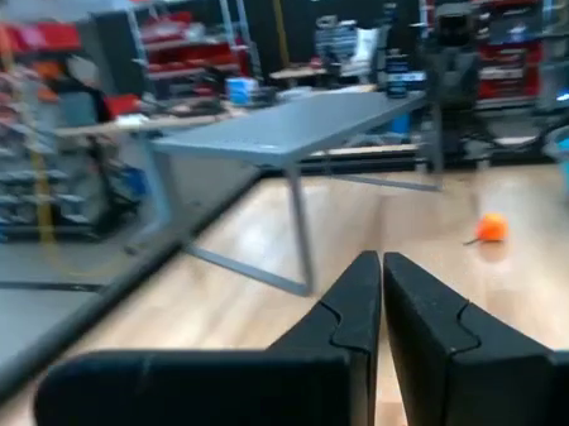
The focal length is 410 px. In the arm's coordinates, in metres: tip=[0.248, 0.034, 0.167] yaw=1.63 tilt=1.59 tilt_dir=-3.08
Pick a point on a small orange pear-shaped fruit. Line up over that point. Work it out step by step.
Small orange pear-shaped fruit: at (491, 228)
Going straight down, the gripper lands: below the picture
Gap right in the picture ≈ 0.141 m
Gap up in the picture ≈ 0.342 m
Picture right, in the arm's axes = (cos(yaw), sin(yaw)) = (cos(1.63), sin(1.63)) = (-0.059, 0.998)
Picture up, in the arm's axes = (-sin(yaw), cos(yaw)) = (-0.998, -0.059)
Move = gap right * picture right + gap up * picture up = 0.141 * (-0.059, 0.998) + 0.342 * (-0.998, -0.059) = (-0.350, 0.121) m
New position = tip + move = (0.248, 0.034) + (-0.350, 0.121) = (-0.102, 0.155) m
Length of the move = sqrt((-0.350)^2 + 0.121^2) = 0.370 m
Lined up before the move (within 0.02 m)? 0.370 >= 0.02, so no
